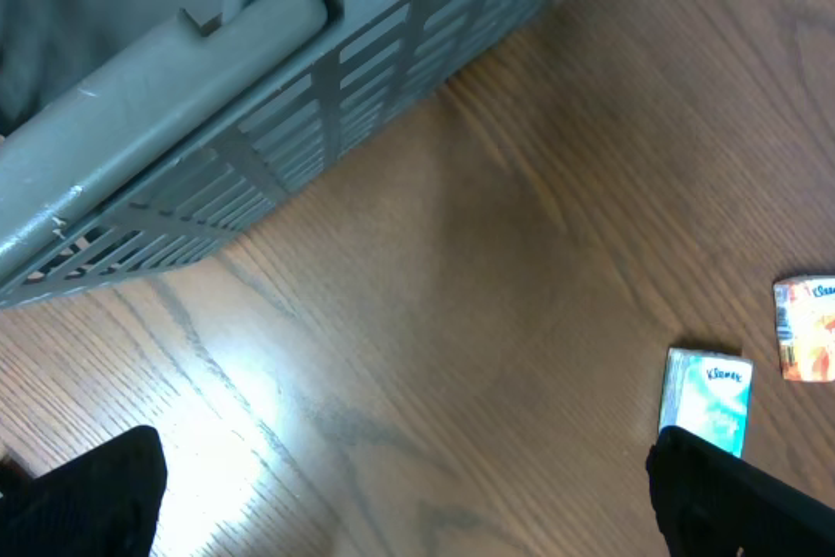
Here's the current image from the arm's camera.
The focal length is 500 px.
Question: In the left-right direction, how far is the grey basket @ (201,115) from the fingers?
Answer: Left 4.5 cm

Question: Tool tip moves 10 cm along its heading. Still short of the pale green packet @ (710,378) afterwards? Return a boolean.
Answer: True

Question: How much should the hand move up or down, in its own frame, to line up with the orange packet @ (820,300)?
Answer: Down 9.7 cm

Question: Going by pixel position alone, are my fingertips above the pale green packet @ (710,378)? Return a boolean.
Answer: False

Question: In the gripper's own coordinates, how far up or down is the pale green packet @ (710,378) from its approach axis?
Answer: Down 14.0 cm

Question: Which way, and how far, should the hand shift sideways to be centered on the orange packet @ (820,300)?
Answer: Right 29.8 cm

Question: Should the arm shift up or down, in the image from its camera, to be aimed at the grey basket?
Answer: Up

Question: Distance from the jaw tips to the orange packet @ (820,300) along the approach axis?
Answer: 24.2 cm

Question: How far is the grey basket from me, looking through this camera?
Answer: 11.4 cm

